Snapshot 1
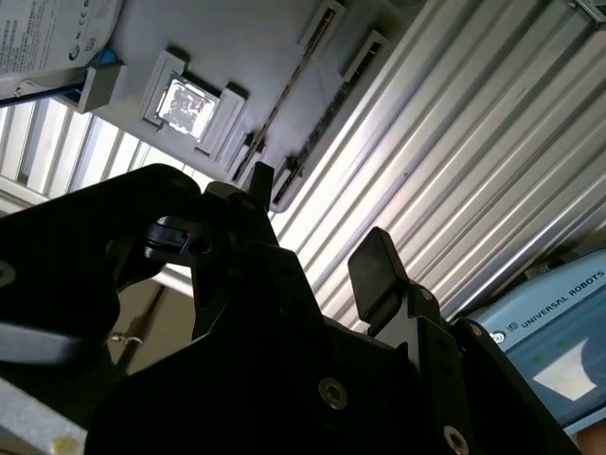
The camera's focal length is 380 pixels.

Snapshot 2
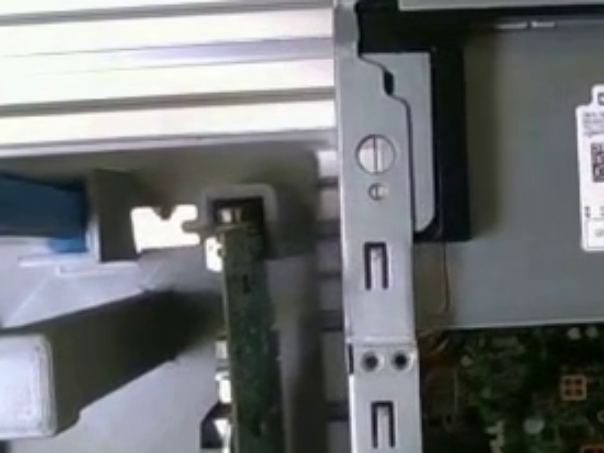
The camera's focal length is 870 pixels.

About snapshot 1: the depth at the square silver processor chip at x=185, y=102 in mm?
268
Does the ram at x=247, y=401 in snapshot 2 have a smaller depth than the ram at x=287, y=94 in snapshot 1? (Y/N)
N
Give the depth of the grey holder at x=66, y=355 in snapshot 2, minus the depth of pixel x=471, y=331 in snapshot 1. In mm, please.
153
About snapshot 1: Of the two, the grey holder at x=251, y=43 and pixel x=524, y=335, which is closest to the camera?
grey holder at x=251, y=43
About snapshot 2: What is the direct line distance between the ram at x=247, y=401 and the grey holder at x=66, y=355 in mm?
77
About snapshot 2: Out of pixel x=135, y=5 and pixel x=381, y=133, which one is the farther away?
pixel x=135, y=5
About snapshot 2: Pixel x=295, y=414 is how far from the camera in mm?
380
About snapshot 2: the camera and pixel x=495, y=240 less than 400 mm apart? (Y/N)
Y
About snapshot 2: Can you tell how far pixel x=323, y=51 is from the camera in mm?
382
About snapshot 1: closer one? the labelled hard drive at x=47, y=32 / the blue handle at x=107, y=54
labelled hard drive
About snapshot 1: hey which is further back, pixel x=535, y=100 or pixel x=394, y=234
pixel x=394, y=234
